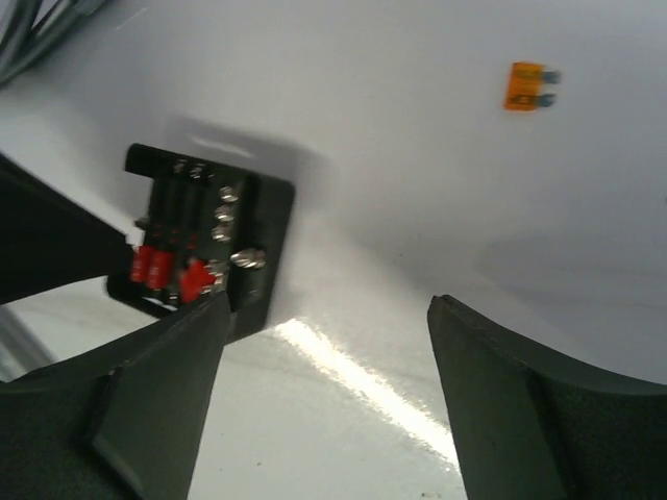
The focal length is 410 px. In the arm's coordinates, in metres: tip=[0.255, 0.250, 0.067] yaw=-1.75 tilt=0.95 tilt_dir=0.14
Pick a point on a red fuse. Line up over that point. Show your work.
Red fuse: at (144, 252)
Where the gripper would land: (371, 289)
Gap right in the picture ≈ -0.118 m
Gap up in the picture ≈ 0.019 m
Picture right, in the arm's axes = (cos(yaw), sin(yaw)) = (cos(-1.75), sin(-1.75)) = (-0.178, -0.984)
Picture up, in the arm's axes = (-sin(yaw), cos(yaw)) = (0.984, -0.178)
Move = gap right × picture right + gap up × picture up = -0.118 × (-0.178, -0.984) + 0.019 × (0.984, -0.178) = (0.040, 0.113) m
New position = tip + move = (0.255, 0.250) + (0.040, 0.113) = (0.295, 0.363) m
Length of the move = √(0.040² + 0.113²) = 0.120 m
Lined up before moving (within 0.02 m)? 0.120 ≥ 0.02, so no
